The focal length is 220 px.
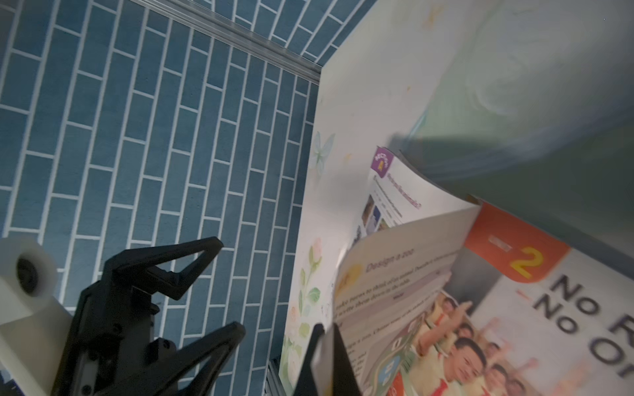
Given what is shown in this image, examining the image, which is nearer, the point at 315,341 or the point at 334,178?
the point at 315,341

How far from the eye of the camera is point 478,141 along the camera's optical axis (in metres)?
0.19

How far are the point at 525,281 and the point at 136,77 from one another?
644 mm

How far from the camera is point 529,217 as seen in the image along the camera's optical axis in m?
0.15

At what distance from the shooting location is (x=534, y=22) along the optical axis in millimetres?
167

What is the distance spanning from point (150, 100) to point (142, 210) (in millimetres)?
209

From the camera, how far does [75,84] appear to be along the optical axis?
404mm

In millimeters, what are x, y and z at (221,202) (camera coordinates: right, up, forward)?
(-228, 3, 515)

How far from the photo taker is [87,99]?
410mm

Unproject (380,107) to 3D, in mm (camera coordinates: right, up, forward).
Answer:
(88, 130, 320)

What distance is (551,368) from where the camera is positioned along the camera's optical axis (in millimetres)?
127

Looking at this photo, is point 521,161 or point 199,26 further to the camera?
point 199,26

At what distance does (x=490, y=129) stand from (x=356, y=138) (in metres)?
0.20

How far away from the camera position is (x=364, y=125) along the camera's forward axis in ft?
1.14

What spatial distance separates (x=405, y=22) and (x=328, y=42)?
0.26 meters

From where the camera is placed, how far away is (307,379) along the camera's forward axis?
6.5cm

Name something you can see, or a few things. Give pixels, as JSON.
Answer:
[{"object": "page", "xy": [394, 274]}]

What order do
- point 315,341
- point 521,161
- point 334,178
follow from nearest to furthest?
point 315,341 → point 521,161 → point 334,178
